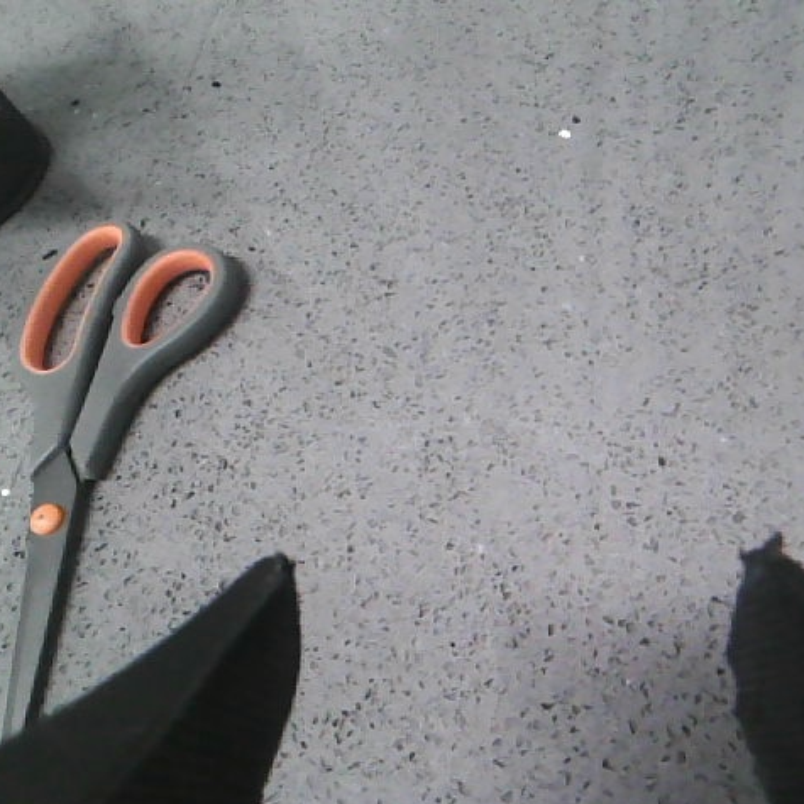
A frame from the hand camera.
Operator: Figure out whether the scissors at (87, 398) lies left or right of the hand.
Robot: Left, as far as I can tell.
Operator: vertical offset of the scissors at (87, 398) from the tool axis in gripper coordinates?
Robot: It's 1.3 in down.
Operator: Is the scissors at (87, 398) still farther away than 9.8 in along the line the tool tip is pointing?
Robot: no
